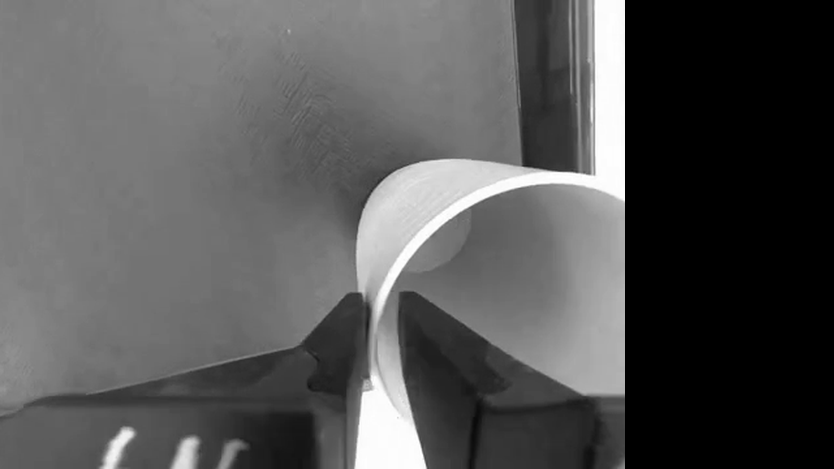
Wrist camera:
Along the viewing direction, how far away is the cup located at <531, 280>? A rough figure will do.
14 cm
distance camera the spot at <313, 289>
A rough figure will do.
20 cm
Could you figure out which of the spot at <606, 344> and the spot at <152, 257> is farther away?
the spot at <152, 257>
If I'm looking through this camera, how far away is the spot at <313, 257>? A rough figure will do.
19 cm
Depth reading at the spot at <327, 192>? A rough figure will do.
18 cm
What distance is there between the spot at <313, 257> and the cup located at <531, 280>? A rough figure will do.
9 cm
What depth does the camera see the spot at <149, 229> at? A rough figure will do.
19 cm
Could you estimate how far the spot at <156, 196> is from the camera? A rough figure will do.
18 cm
